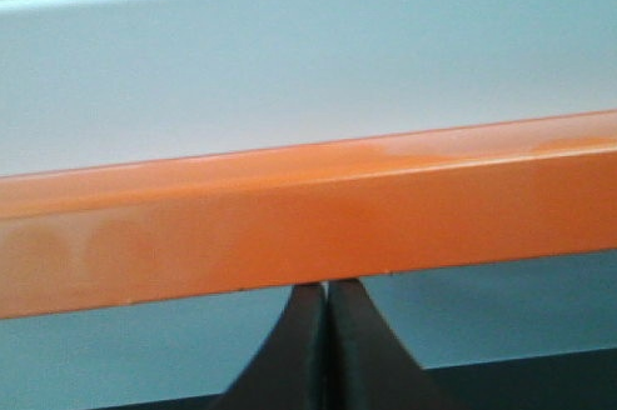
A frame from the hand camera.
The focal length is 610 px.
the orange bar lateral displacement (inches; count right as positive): -2
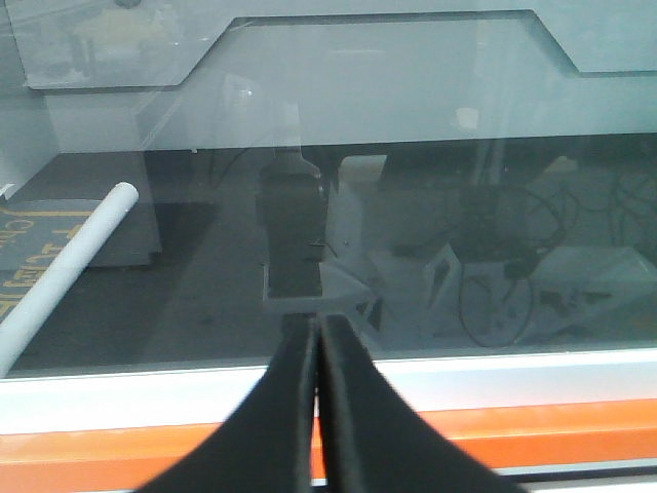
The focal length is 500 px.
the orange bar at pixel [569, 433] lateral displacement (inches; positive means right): 6
